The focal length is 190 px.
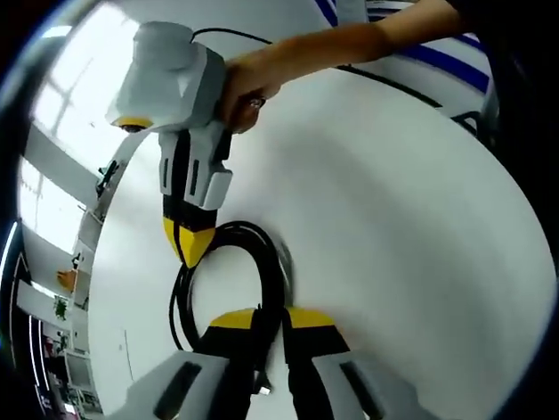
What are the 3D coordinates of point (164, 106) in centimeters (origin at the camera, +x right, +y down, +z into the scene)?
(-6.8, -6.4, 8.5)

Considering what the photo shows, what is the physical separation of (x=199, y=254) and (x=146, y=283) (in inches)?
6.88

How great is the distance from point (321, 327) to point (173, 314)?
179 millimetres

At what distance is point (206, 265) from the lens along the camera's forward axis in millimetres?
185

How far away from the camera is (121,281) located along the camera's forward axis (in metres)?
0.286

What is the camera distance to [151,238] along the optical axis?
11.01 inches

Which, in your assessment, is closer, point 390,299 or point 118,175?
point 390,299

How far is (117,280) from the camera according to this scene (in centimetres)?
30.0

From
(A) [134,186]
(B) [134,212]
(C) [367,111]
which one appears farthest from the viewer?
(A) [134,186]

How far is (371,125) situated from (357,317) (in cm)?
18.8

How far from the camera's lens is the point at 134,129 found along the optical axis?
95 millimetres

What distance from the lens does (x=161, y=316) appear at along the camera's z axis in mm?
181

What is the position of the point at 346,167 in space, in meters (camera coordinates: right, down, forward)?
(0.063, -0.040, 0.165)

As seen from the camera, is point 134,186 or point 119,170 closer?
point 134,186

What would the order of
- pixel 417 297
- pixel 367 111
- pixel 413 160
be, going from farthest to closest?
pixel 367 111 > pixel 413 160 > pixel 417 297

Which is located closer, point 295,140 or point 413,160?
point 413,160

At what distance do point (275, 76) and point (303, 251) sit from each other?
0.500ft

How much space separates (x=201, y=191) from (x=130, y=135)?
235.6cm

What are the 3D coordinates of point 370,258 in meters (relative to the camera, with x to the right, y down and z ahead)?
(0.064, 0.033, 0.118)

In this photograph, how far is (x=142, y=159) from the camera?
731 millimetres

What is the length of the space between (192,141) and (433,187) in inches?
7.69

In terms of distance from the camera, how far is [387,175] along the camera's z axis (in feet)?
0.464

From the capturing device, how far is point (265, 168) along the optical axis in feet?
0.708
